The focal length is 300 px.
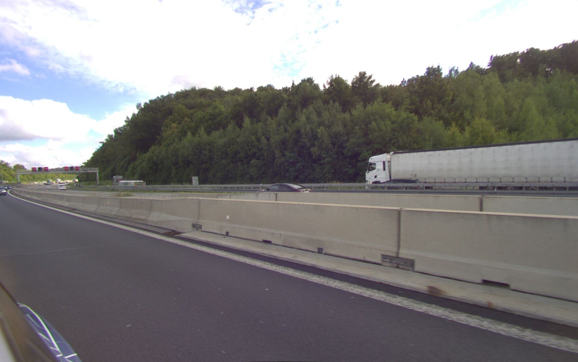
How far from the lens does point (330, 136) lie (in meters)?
46.7

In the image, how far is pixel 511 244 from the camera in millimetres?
3773

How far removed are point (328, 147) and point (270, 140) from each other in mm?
16757

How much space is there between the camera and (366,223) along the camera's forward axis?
516 cm

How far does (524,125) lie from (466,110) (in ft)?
29.4

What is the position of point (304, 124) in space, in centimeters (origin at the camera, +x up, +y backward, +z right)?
(935, -5180, 344)

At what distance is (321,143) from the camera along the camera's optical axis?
4871 centimetres

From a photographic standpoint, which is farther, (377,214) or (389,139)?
(389,139)

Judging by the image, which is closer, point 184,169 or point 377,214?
point 377,214

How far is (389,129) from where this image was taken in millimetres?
40459

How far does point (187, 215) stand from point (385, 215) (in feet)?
20.8

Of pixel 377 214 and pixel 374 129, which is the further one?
pixel 374 129

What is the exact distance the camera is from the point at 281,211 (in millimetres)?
6570

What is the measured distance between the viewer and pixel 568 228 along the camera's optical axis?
3.46 m

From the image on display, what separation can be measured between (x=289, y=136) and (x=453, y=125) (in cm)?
2639

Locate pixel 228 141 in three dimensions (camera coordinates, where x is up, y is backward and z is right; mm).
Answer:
(8271, -66339, -12343)

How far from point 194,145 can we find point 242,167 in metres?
17.6

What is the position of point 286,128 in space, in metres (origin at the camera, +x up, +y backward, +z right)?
(9.55, -56.95, 0.32)

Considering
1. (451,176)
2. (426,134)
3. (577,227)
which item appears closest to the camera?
(577,227)

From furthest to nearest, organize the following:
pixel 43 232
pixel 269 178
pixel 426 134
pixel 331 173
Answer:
pixel 269 178
pixel 331 173
pixel 426 134
pixel 43 232

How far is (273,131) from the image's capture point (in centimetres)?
5690

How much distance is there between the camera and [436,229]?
4410 millimetres

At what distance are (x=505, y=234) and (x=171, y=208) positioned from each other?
9015mm
